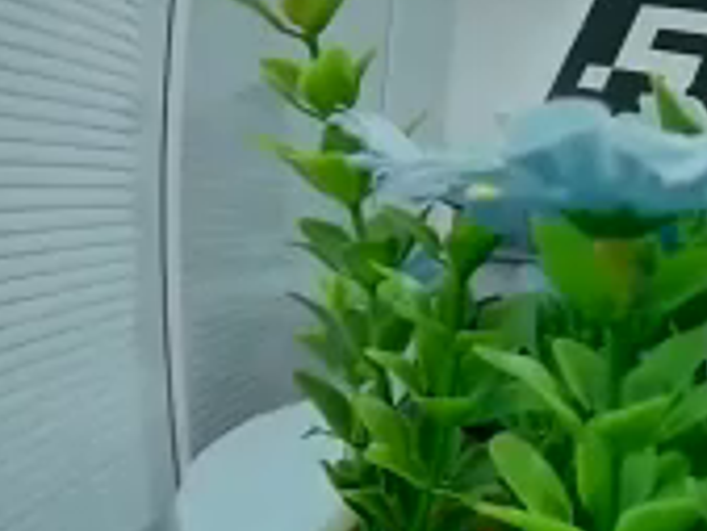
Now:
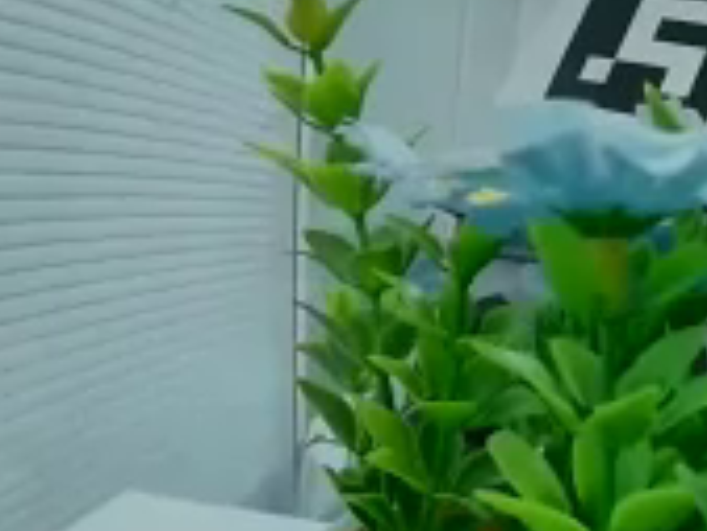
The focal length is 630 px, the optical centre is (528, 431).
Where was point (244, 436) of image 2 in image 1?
[104, 491]
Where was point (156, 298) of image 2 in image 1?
out of view
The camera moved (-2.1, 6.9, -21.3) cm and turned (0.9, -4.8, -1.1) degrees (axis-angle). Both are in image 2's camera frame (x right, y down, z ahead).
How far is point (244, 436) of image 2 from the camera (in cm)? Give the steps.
Match in image 1: (104, 491)
Lens distortion: too large to triangulate
Depth ≈ 96.6 cm
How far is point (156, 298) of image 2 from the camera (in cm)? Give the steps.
Match in image 1: out of view, so can't triangulate
Depth ≈ 70.3 cm
